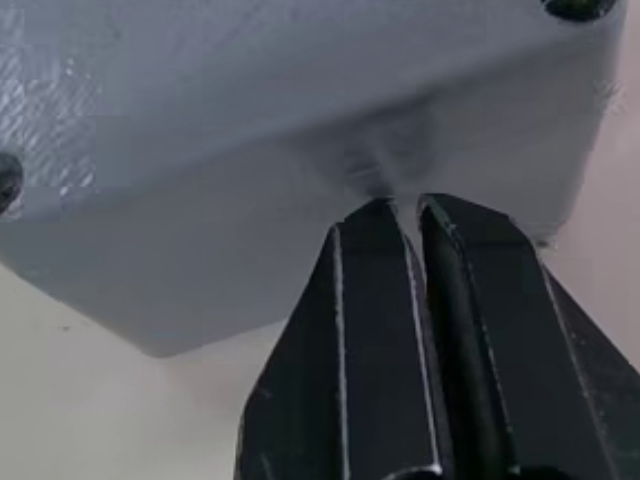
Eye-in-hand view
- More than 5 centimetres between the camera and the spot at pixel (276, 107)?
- yes
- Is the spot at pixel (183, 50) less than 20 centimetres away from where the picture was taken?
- yes
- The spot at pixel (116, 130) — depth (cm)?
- Around 8.9 centimetres.
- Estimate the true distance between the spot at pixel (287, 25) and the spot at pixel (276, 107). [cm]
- About 1.0 centimetres.
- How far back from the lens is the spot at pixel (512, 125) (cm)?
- 9.8 centimetres or so.
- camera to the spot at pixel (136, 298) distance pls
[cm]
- It's roughly 11.4 centimetres from the lens.
